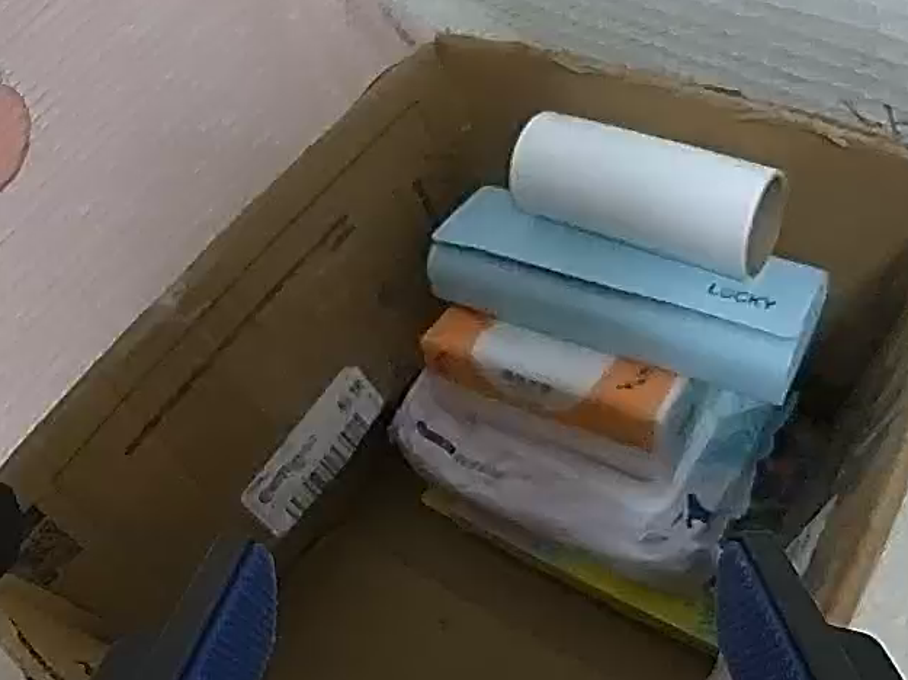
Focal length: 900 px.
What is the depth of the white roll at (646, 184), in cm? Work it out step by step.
Physical size ≈ 4.2 cm
Opposite edges: (629, 245), (660, 139)
Size in the image = sqrt((660 - 629)^2 + (245 - 139)^2) = 110 px
Depth = focal length * physical size / size in the image = 900 * 4.2 / 110 = 34.4 cm
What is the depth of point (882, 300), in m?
0.34
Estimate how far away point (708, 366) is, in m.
0.33
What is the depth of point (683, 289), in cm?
33.5
